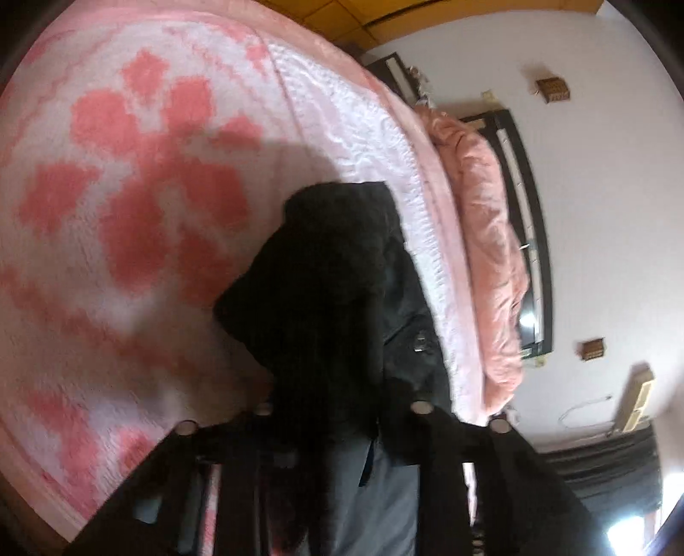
Q1. Point to a dark headboard, then give the depth in millimeters.
A1. <534, 240>, 1565 millimetres

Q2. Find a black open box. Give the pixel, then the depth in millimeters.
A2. Black open box not visible.

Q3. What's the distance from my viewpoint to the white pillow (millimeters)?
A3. Not in the image.

